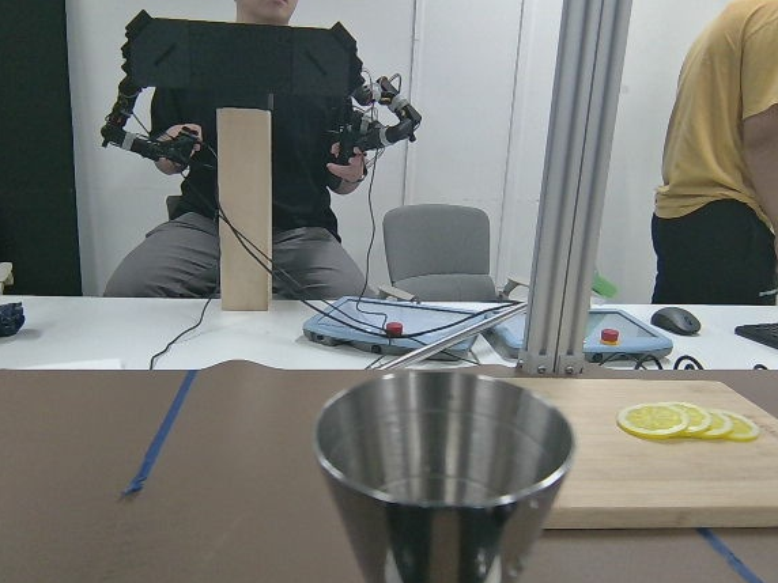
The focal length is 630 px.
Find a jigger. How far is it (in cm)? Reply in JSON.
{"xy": [445, 465], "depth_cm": 21.1}
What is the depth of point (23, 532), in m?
0.408
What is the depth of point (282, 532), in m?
0.421
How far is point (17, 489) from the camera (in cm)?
45.4
